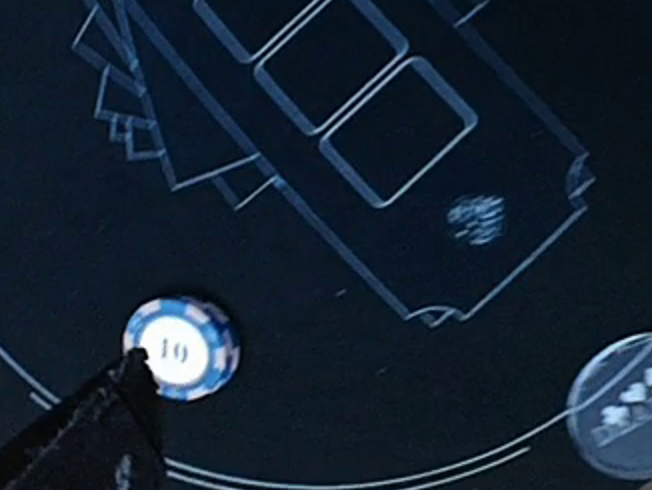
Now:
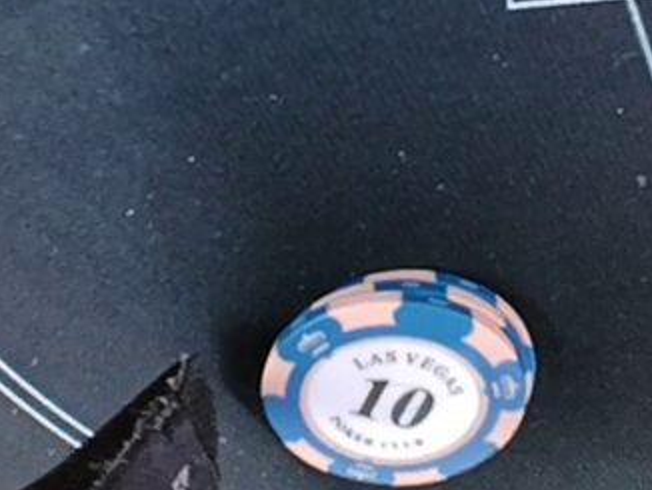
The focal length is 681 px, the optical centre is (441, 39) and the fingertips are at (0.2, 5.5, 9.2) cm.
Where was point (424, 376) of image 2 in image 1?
[180, 336]
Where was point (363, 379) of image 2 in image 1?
[158, 339]
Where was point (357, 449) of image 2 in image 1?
[167, 378]
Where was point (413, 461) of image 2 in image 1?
[191, 382]
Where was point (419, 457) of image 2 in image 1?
[193, 379]
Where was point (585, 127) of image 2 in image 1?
[214, 226]
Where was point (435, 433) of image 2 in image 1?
[193, 365]
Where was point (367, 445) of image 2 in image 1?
[170, 374]
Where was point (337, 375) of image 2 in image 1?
[148, 338]
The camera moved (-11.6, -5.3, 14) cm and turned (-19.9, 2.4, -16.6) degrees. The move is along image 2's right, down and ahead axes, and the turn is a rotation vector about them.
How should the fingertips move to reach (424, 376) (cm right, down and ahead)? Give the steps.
In image 1: (180, 336)
Lens distortion: noticeable, but triangulation still works here
With the camera's turn undone = (180, 336) rotated by (19.9, -2.4, 16.6) degrees = (127, 4)
Disparity in y = 4 − 376 = -372 px
Pixels from centre = 4 − 39 = -35 px
Depth = (focal length × move down − pixels from centre × move ahead) ÷ disparity = (681 × (-5.3) − (-35) × 14) ÷ (-372) = (-3609.3 − (-490)) ÷ (-372) = -3119.3 ÷ (-372) = 8.4 cm
Right of the camera ≈ -0.2 cm
Down from the camera ≈ 4.5 cm
Offset = (right, down, depth) − fingertips = (-0.2, 4.5, 8.4) − (0.2, 5.5, 9.2) = (-0.4, -1.0, -0.8) cm
If I closed now, would that point be between the fingertips? maybe
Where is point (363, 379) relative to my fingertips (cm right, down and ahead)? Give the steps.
In image 1: (158, 339)
Lens distortion: too large to triangulate
Depth ≈ 8.8 cm
Right of the camera ≈ -1.1 cm
Down from the camera ≈ 4.9 cm
Offset = (right, down, depth) − fingertips = (-1.1, 4.9, 8.8) − (0.2, 5.5, 9.2) = (-1.3, -0.6, -0.4) cm
If I closed now, would that point be between the fingertips? yes
